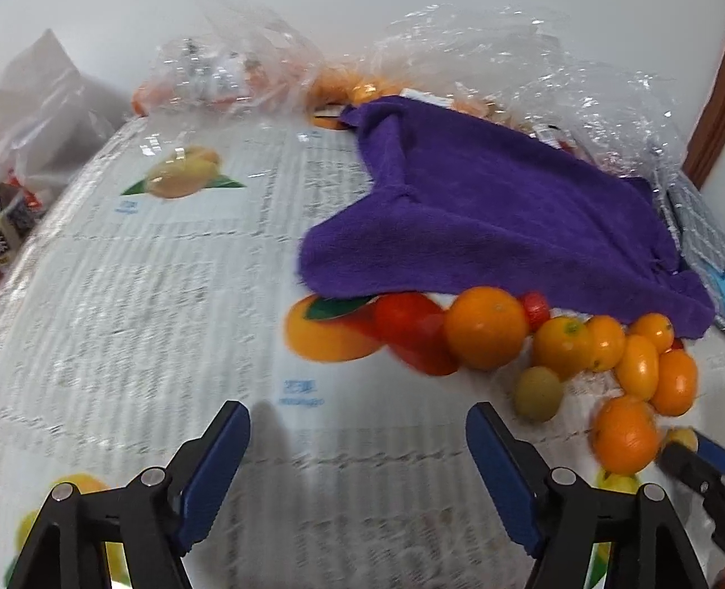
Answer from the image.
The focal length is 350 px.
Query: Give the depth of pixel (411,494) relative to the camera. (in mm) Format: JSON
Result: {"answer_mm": 113}
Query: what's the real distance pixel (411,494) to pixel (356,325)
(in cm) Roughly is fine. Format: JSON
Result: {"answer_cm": 8}
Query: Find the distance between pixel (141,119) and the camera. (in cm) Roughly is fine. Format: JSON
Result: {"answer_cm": 28}
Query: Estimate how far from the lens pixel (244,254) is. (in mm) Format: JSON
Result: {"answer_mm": 177}
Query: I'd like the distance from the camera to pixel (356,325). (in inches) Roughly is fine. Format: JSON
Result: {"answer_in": 6}
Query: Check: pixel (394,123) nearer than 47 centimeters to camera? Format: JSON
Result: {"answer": true}
